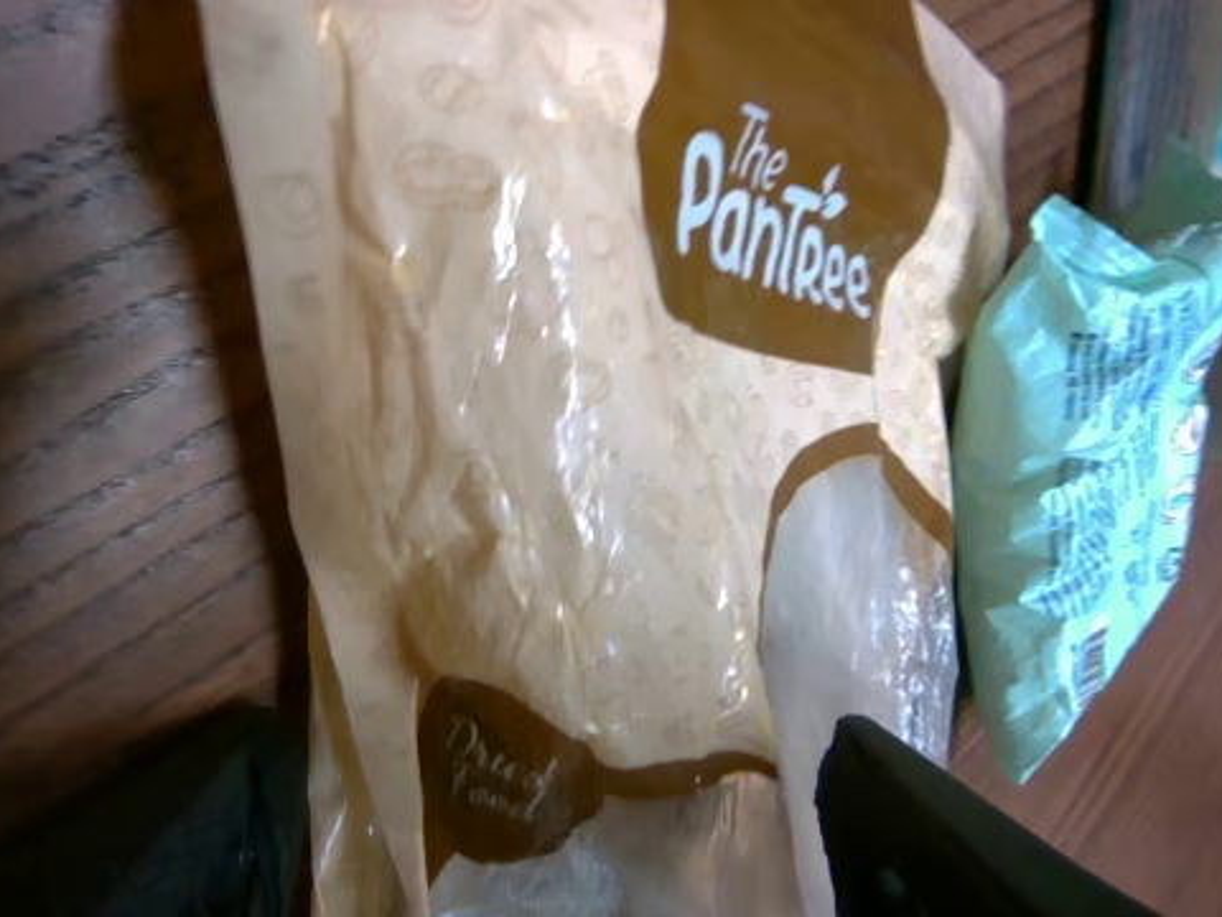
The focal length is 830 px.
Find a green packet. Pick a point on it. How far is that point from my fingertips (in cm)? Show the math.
Where the fingertips would meet: pixel (538, 753), depth ≈ 9.5 cm
Green packet: pixel (1080, 431), depth ≈ 15.0 cm
Forward = object depth − fingertip depth = 15.0 − 9.5 = 5.5 cm
Right of the fingertips ≈ 9.9 cm
Down from the fingertips ≈ -3.9 cm
Total distance = √(forward² + right² + down²) = √(5.5² + 9.9² + (-3.9)²) = 12.0 cm
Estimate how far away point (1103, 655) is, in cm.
18.1
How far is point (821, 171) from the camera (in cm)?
11.2
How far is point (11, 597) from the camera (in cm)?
8.0
